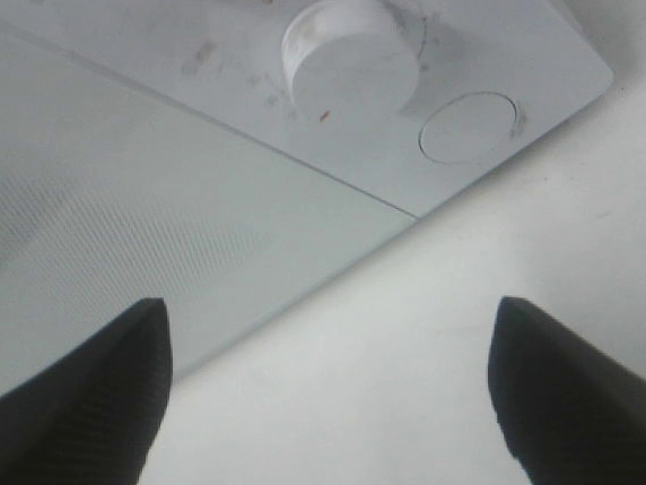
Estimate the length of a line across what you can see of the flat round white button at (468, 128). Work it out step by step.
Actual size ≈ 3.5 cm
Endpoints: (425, 155), (512, 103)
Apparent size = √((512 - 425)² + (155 - 103)²) = 101 px
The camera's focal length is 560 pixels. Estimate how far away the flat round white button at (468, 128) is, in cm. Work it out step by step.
Depth = focal length × actual size / apparent size = 560 × 3.5 / 101 = 19.4 cm
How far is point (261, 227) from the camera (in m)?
0.230
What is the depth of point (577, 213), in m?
0.207
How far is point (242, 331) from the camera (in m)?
0.302
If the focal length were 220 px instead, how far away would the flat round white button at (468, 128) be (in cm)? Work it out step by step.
Depth = focal length × actual size / apparent size = 220 × 3.5 / 101 = 7.6 cm
